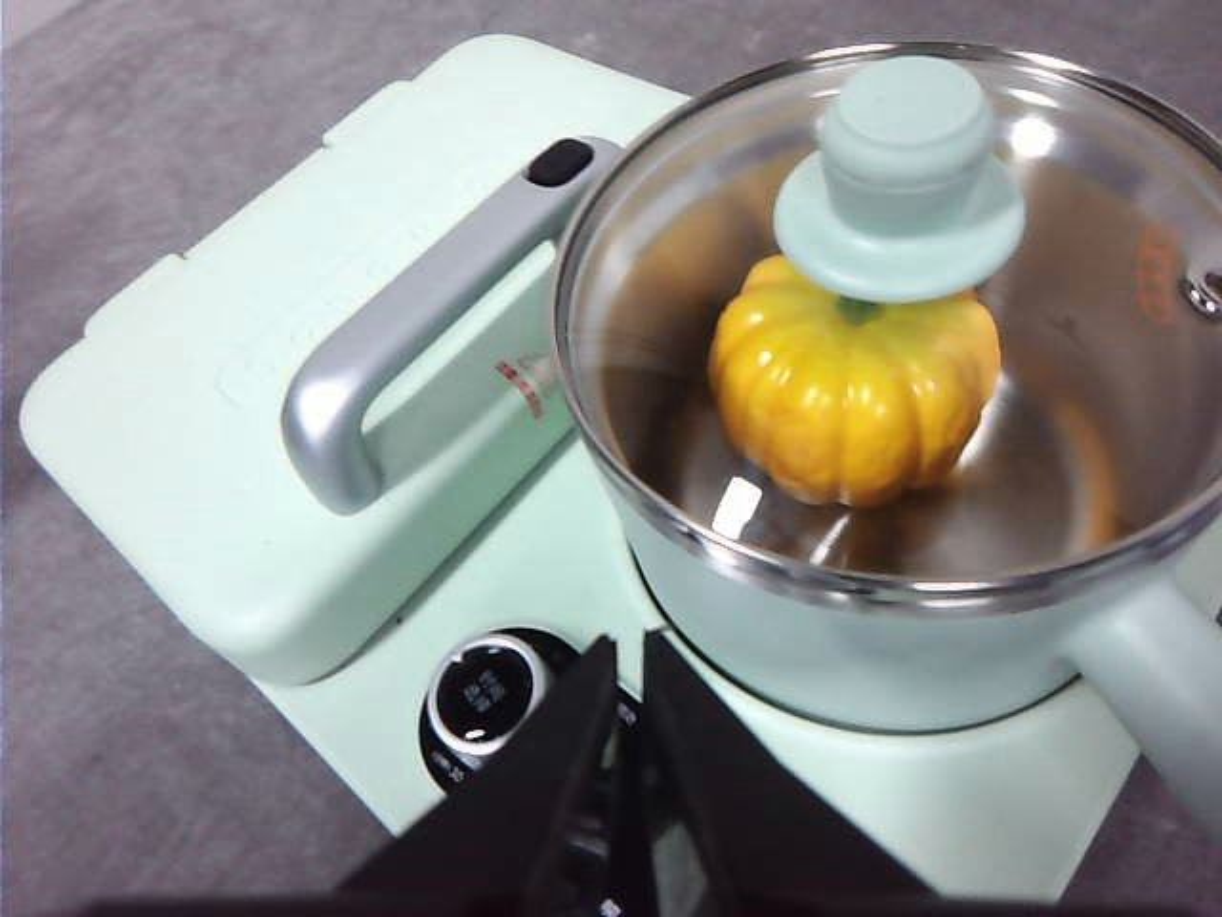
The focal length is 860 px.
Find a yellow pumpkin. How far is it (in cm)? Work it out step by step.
Position in the image: (854, 400)
Opposite edges: (710, 364), (980, 413)
Apparent span = √((980 - 710)² + (413 - 364)²) = 274 px
True span ≈ 7.5 cm
Depth = focal length · true span / apparent span = 860 · 7.5 / 274 = 23.5 cm
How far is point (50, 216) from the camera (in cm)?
52.9
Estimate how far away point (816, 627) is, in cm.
17.4
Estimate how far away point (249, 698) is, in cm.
32.5
